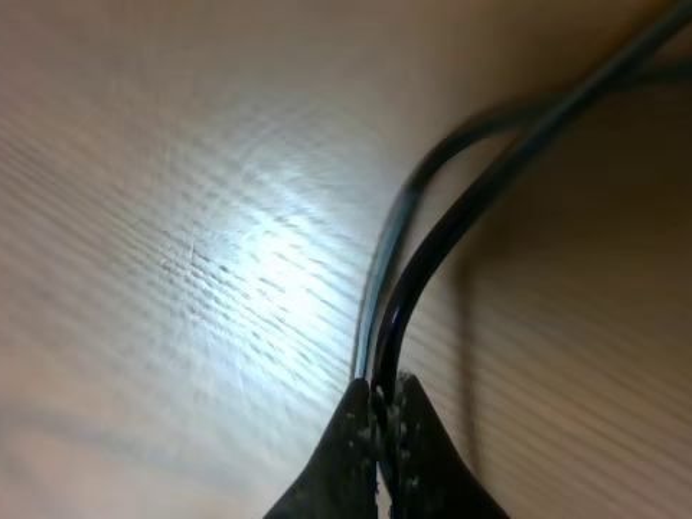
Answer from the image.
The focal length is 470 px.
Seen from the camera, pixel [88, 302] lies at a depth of 6.1 in.
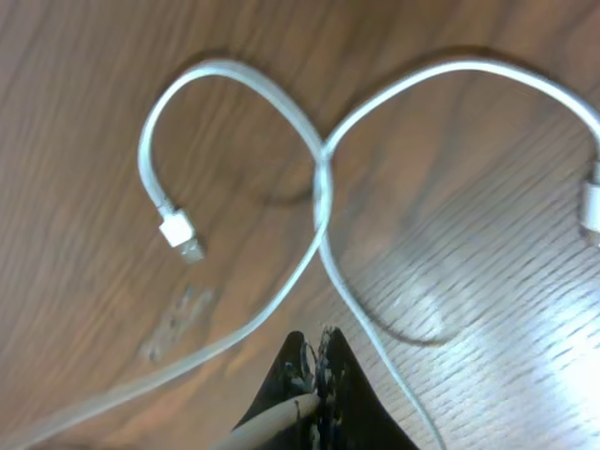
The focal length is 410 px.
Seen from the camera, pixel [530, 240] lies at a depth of 6.4 in.
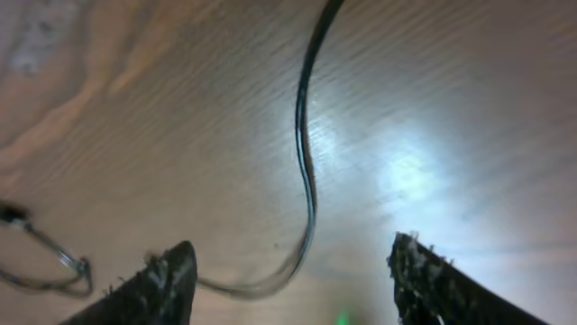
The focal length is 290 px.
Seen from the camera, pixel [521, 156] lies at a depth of 5.7 in.
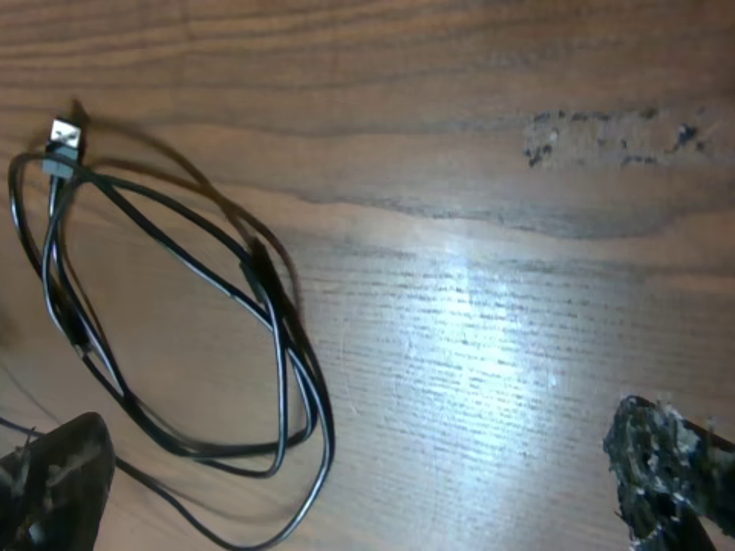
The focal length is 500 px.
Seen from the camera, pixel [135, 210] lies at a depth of 9.6 in.
